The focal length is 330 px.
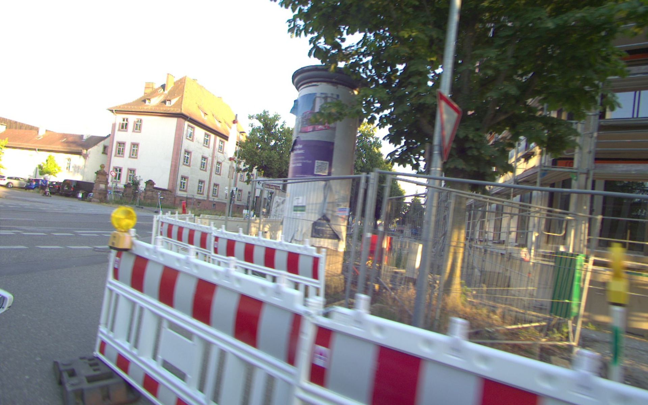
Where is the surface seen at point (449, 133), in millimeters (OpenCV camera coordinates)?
(1526, -930, 4100)

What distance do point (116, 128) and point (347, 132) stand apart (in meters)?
48.4

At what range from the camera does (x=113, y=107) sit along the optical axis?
147ft

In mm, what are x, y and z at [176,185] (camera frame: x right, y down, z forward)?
(-19049, -3239, 42660)

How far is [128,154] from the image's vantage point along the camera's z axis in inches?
1731

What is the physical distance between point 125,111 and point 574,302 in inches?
2006

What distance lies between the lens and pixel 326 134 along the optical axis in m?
6.46

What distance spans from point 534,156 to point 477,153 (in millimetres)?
8373

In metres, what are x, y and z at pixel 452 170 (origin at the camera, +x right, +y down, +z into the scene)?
(2.11, -0.66, 5.55)

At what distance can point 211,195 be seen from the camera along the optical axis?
50342mm

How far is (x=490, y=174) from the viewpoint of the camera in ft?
17.5

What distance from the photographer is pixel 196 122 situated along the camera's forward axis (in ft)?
146

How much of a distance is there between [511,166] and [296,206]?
3.82 metres

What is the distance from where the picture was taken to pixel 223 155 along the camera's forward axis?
2056 inches

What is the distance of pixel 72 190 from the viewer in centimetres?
3735

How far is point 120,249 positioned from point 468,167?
851cm

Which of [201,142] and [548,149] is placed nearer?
[548,149]

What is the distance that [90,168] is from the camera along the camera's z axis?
1832 inches

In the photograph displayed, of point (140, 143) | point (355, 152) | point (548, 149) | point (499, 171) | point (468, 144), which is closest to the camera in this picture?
point (468, 144)

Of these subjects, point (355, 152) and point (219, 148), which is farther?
point (219, 148)

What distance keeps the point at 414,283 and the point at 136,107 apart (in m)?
47.6

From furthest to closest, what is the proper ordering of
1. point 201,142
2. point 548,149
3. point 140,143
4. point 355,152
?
point 201,142
point 140,143
point 355,152
point 548,149

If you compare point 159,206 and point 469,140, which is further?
point 159,206
